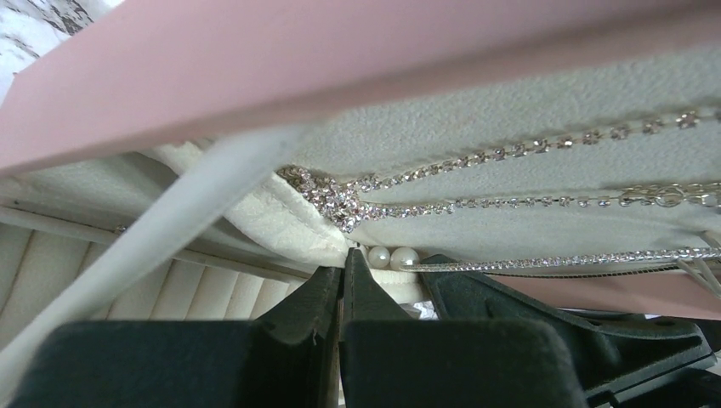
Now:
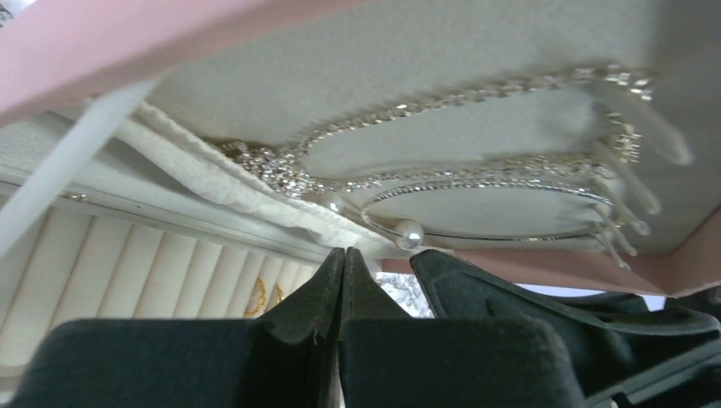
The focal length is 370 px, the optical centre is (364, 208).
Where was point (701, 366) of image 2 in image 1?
moved
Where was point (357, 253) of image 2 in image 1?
on the gripper
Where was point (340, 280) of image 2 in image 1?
on the gripper
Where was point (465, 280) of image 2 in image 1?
moved
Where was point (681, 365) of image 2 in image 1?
moved
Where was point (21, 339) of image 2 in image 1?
hidden
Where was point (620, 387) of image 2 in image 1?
moved
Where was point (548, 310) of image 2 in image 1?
moved
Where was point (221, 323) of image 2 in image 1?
on the gripper
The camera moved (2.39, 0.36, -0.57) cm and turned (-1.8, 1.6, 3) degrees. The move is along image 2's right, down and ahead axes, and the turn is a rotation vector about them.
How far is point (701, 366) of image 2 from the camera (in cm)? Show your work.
In image 1: it moved, so can't triangulate
Depth ≈ 14.4 cm
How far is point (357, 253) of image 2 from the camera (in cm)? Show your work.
In image 1: it moves with the camera, so can't triangulate
Depth ≈ 13.3 cm
